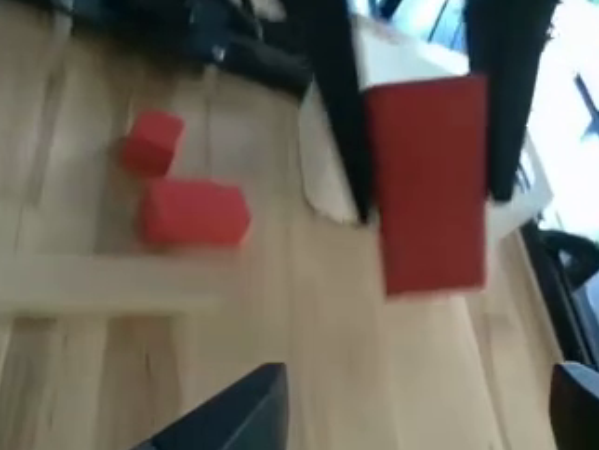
Query: For this image, determine the depth of the small plain-wood block seen at x=36, y=285.
a) 31.7 centimeters
b) 18.7 centimeters
c) 11.0 centimeters
Result: a) 31.7 centimeters
Query: Tell the distance of the fingers tips to the red block seen at x=194, y=211.
a) 29.5 centimeters
b) 51.8 centimeters
Result: a) 29.5 centimeters
Query: Would the gripper have to move left or right to meet the small plain-wood block seen at x=36, y=285?
a) right
b) left
Result: b) left
